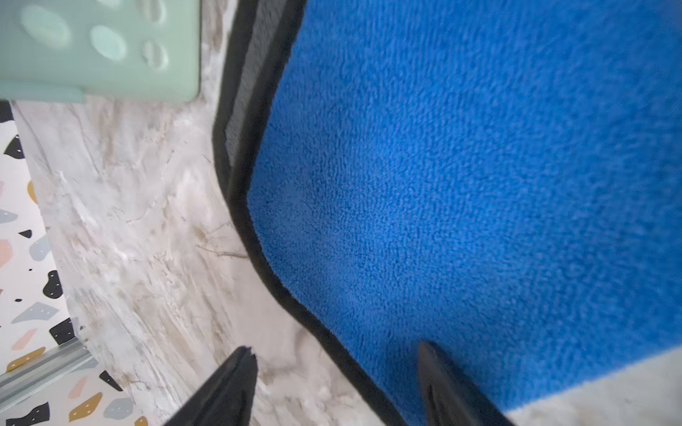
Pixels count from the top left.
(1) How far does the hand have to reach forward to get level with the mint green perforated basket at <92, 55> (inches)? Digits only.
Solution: 1.1
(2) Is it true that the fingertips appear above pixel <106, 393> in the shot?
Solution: yes
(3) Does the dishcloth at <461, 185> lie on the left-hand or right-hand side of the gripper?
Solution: right
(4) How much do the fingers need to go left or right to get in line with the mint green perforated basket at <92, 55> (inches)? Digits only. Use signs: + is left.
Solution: 3.1
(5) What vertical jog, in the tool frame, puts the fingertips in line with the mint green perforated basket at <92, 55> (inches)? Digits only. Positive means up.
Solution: 3.8
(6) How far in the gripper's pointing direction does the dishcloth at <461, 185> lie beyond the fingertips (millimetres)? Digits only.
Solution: 10
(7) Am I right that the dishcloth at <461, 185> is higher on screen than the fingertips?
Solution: yes
